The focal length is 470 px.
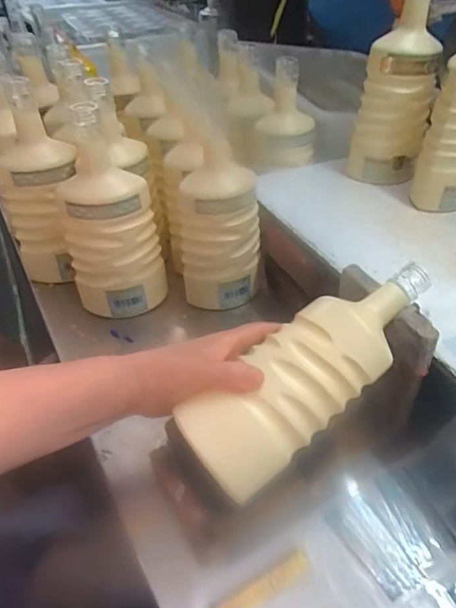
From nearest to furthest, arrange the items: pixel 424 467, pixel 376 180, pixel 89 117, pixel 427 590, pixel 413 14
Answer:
pixel 427 590 → pixel 424 467 → pixel 89 117 → pixel 413 14 → pixel 376 180

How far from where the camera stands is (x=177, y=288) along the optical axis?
71.2 centimetres

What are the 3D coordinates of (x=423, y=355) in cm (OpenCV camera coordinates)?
(17.0, 4.5, 38.7)

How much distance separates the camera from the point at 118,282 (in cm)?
59.0

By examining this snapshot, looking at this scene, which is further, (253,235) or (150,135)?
(150,135)

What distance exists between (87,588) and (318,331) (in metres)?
0.340

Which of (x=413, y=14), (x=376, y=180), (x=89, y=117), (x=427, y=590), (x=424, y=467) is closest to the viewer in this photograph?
(x=427, y=590)

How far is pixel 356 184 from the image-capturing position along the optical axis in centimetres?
65.4

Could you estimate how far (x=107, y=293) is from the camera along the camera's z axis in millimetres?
607

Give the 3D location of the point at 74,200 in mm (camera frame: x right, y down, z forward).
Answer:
(-161, -110, 530)

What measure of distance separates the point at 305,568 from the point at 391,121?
53.9 centimetres

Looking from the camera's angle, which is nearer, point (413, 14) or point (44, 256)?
point (413, 14)

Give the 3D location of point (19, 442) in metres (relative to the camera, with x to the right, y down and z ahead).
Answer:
(-0.156, 0.107, 0.372)

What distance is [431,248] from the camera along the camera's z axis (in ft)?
1.779

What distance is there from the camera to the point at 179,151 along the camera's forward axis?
0.597 meters

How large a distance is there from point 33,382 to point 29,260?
1.098ft

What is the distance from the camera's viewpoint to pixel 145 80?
0.732 meters

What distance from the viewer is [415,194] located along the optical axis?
0.603 m

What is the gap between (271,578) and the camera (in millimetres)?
377

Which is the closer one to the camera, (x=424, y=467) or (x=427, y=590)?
(x=427, y=590)

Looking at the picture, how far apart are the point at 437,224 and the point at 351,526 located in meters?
0.388

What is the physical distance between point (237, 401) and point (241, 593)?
15.9 centimetres

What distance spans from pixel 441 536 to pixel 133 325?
0.442 m
